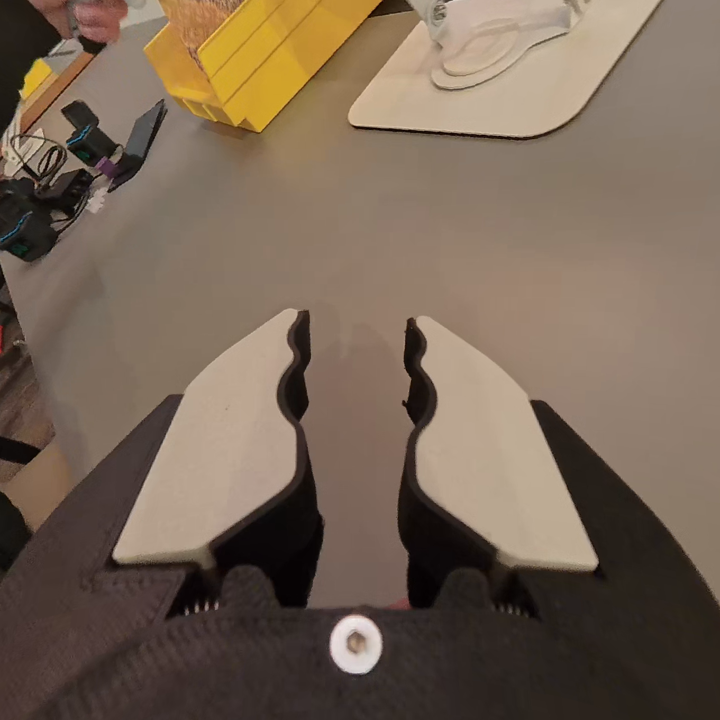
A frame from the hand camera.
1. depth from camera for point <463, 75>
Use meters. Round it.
about 0.34 meters
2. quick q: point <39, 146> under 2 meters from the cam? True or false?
true
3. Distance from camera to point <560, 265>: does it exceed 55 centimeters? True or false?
false
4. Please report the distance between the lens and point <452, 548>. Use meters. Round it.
about 0.07 meters
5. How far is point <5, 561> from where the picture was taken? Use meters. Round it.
about 0.33 meters
